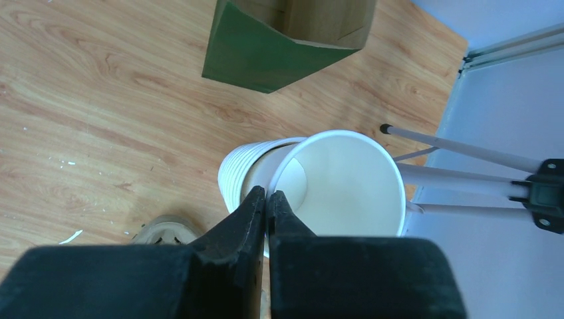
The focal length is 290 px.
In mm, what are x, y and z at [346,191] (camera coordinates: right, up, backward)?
(45, -23, -191)

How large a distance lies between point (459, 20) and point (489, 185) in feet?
1.466

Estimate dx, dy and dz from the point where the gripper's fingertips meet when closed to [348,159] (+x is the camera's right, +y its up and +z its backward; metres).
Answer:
(0.050, 0.017, -0.031)

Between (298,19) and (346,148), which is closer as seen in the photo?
(346,148)

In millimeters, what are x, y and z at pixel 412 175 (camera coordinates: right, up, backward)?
(153, -21, -327)

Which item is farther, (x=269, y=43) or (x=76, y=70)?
(x=76, y=70)

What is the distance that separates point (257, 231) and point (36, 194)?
0.446 m

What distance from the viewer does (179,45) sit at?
431mm

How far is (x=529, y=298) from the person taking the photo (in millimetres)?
389

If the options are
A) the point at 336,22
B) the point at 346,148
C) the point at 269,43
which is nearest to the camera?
the point at 346,148

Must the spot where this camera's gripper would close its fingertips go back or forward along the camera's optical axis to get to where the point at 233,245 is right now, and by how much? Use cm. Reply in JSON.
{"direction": "back", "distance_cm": 7.5}

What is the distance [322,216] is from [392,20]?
1.606 feet

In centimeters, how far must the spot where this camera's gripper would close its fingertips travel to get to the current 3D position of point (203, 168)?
32.6

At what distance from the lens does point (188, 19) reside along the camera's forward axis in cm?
43.3

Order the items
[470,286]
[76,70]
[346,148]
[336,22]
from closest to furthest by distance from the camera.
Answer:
[346,148], [336,22], [76,70], [470,286]

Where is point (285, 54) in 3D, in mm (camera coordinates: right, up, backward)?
(6, 92, -255)

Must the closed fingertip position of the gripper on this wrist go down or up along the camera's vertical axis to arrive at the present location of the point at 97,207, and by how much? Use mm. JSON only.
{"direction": "down", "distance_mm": 55}

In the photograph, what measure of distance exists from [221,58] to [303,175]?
18.0cm

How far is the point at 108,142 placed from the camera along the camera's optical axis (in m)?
0.412

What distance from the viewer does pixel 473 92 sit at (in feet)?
1.964

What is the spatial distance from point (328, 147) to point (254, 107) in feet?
1.016

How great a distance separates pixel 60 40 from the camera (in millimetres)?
386

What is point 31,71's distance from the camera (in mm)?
379

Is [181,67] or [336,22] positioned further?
[181,67]

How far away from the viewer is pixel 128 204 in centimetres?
42.5

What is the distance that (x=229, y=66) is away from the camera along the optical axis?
0.348 meters
